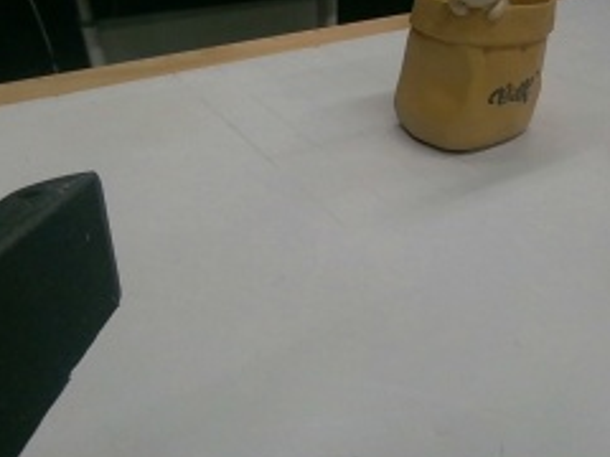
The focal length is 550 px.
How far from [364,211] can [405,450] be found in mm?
124

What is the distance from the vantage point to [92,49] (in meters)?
1.556

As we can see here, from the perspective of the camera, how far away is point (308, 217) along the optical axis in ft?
0.840

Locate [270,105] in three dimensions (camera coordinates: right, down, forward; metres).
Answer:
(-0.021, -0.080, 0.361)

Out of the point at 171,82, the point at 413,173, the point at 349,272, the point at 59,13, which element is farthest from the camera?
the point at 59,13

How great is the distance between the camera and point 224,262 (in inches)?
9.12

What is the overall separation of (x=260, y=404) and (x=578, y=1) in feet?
1.882

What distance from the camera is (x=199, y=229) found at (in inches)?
9.89

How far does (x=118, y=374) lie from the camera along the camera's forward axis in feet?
0.613

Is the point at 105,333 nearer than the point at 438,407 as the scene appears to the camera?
No

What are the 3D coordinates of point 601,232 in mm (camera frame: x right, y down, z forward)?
(135, 2, 239)

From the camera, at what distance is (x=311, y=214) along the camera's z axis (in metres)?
0.257

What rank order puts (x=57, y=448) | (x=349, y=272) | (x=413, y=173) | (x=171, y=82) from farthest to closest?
(x=171, y=82) > (x=413, y=173) > (x=349, y=272) > (x=57, y=448)

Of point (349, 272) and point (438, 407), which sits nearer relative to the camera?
point (438, 407)

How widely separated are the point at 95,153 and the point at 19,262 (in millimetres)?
259

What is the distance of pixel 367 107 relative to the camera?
1.160 ft

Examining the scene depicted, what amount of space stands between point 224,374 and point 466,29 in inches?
7.79

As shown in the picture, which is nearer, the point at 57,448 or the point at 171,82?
the point at 57,448

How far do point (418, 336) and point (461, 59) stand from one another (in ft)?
0.501

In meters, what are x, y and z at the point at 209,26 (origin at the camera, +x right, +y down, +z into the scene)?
(-0.285, -0.614, 1.697)

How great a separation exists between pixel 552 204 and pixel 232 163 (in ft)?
0.544

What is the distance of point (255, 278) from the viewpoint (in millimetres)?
223

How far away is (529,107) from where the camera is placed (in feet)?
0.992
